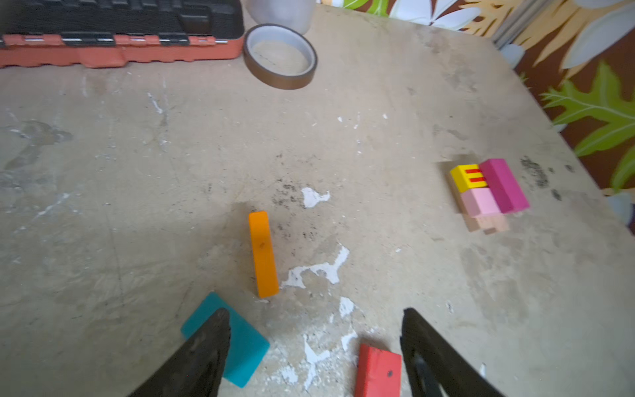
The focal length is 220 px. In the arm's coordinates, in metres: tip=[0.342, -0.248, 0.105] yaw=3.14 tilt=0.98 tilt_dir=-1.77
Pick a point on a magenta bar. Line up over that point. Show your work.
Magenta bar: at (503, 185)
Going straight down, the gripper lands at: (280, 324)
Error right in the picture ≈ 0.236 m
Error up in the picture ≈ 0.125 m
Picture right, in the arm's axes = (cos(yaw), sin(yaw)) = (cos(3.14), sin(3.14)) = (-1.000, 0.002)
Picture up, in the arm's axes = (-sin(yaw), cos(yaw)) = (-0.002, -1.000)
Move = error right · picture right + error up · picture up = 0.236 · (-1.000, 0.002) + 0.125 · (-0.002, -1.000) = (-0.236, -0.125) m
New position = tip + move = (0.342, -0.248) + (-0.236, -0.125) = (0.106, -0.373) m
Distance to move = √((-0.236)² + (-0.125)²) = 0.267 m
Lined up to begin with (within 0.02 m)? 0.267 ≥ 0.02, so no
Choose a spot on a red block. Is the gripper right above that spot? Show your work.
Red block: at (378, 371)
Going straight down, the gripper lands at: (280, 324)
Error right in the picture ≈ 0.073 m
Error up in the picture ≈ -0.030 m
Picture right, in the arm's axes = (cos(yaw), sin(yaw)) = (cos(3.14), sin(3.14)) = (-1.000, 0.002)
Picture up, in the arm's axes = (-sin(yaw), cos(yaw)) = (-0.002, -1.000)
Move = error right · picture right + error up · picture up = 0.073 · (-1.000, 0.002) + (-0.030) · (-0.002, -1.000) = (-0.073, 0.030) m
New position = tip + move = (0.342, -0.248) + (-0.073, 0.030) = (0.269, -0.218) m
Distance to move = √((-0.073)² + 0.030²) = 0.079 m
Lined up (within 0.02 m)? 0.079 ≥ 0.02, so no
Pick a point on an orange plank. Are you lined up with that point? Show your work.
Orange plank: at (263, 254)
Going straight down, the gripper lands at: (280, 324)
Error right in the picture ≈ -0.020 m
Error up in the picture ≈ 0.042 m
Picture right, in the arm's axes = (cos(yaw), sin(yaw)) = (cos(3.14), sin(3.14)) = (-1.000, 0.002)
Picture up, in the arm's axes = (-sin(yaw), cos(yaw)) = (-0.002, -1.000)
Move = error right · picture right + error up · picture up = -0.020 · (-1.000, 0.002) + 0.042 · (-0.002, -1.000) = (0.020, -0.042) m
New position = tip + move = (0.342, -0.248) + (0.020, -0.042) = (0.362, -0.290) m
Distance to move = √(0.020² + (-0.042)²) = 0.047 m
Lined up (within 0.02 m)? 0.047 ≥ 0.02, so no
